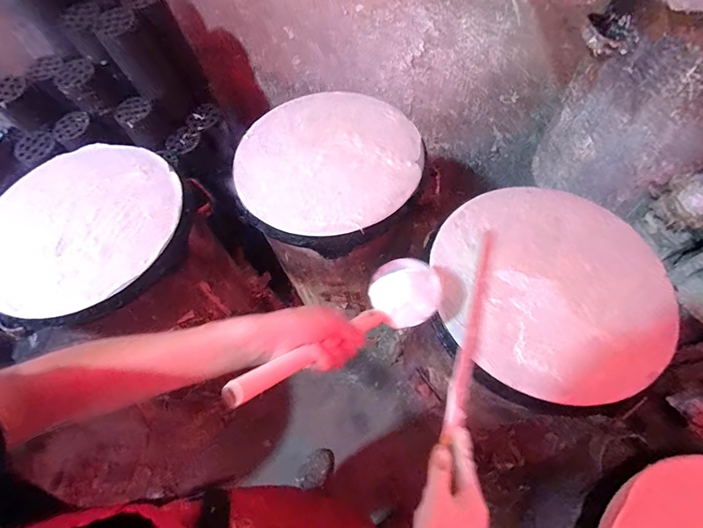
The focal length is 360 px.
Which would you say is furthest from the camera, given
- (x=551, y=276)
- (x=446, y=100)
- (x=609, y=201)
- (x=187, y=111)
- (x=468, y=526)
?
(x=446, y=100)

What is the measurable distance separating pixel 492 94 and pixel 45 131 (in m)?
1.245

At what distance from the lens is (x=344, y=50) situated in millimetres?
1098

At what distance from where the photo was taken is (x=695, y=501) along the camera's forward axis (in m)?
0.428

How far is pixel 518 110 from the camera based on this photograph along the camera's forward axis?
3.805 feet

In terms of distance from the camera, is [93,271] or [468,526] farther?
[93,271]

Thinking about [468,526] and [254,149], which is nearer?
[468,526]

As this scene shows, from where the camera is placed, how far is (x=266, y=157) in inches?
28.38

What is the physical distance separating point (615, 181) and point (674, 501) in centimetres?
66.4

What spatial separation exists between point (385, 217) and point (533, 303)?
276 mm

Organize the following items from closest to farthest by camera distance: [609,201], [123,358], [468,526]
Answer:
[123,358] → [468,526] → [609,201]

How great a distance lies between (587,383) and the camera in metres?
0.500

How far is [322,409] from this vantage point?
1.258m

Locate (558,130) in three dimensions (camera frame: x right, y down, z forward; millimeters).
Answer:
(520, -334, 914)

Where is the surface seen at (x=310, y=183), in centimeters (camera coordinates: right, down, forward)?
(-8.0, -15.6, 70.3)

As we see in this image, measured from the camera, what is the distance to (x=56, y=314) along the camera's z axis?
0.592m

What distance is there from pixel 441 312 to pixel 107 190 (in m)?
0.661

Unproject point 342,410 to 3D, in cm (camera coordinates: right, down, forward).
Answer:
(-3.2, 50.3, 125.2)

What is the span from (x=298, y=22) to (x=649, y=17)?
0.846 m

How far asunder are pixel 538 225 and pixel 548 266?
3.22 inches

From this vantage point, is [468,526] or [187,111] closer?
[468,526]

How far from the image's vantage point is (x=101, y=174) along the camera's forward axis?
0.721 meters

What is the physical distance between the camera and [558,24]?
0.941 m
